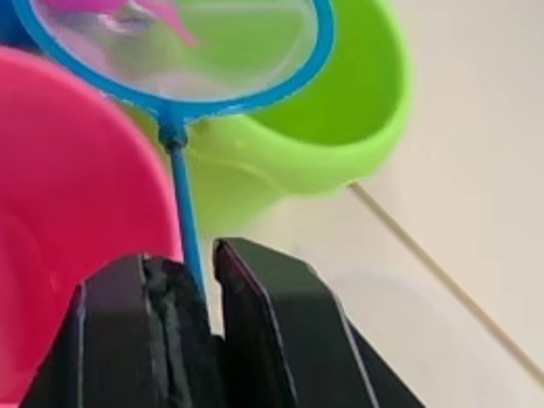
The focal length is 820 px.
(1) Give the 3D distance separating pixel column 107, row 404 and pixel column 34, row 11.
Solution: About 14.3 cm
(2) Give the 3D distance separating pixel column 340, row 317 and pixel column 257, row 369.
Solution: About 1.0 cm
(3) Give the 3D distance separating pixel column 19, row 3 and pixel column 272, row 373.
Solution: About 14.3 cm
